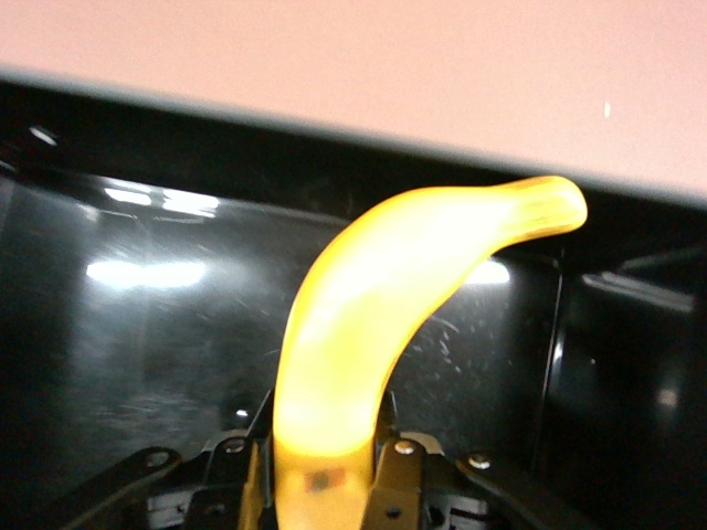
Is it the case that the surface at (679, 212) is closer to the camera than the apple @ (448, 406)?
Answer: This image doesn't seem to have an apple in it.
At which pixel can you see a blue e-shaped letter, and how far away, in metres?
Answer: I can't see the blue e-shaped letter here.
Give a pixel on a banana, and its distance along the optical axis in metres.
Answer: (387, 287), 0.116 m
